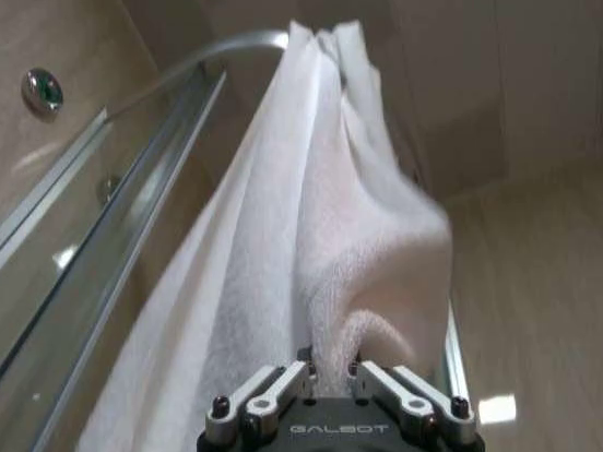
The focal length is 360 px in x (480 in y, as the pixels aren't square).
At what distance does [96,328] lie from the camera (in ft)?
1.422

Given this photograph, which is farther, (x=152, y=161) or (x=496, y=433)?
(x=496, y=433)

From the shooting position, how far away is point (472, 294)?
1150 mm

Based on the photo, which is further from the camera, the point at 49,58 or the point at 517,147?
the point at 517,147

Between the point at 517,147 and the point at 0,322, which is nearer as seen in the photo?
the point at 0,322

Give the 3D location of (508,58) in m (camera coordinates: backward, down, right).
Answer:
(-1.173, -0.417, 0.687)

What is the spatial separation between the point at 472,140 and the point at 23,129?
4.572ft

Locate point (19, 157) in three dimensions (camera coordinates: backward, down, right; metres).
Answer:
(-0.867, -0.122, -0.677)

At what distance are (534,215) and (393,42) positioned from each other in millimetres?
667

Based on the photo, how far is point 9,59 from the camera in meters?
0.909

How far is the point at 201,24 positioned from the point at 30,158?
0.645 m

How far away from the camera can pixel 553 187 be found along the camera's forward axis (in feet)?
4.116

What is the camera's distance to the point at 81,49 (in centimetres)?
110.9

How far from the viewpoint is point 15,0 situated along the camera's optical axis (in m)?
0.963

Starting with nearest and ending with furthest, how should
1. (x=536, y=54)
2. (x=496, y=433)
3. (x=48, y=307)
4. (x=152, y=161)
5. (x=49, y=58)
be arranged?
(x=48, y=307) < (x=152, y=161) < (x=496, y=433) < (x=49, y=58) < (x=536, y=54)

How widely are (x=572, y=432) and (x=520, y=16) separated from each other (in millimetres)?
914

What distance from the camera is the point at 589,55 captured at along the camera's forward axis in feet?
3.717

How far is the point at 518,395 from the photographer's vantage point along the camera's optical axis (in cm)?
90.5

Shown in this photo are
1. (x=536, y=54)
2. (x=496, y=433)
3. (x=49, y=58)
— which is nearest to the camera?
(x=496, y=433)

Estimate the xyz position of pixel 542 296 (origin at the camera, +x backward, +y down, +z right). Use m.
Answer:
(-1.038, 0.158, 0.722)

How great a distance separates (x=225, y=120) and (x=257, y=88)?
0.170m

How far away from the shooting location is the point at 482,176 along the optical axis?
1.379 m

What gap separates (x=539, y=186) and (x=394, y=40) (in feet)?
2.191
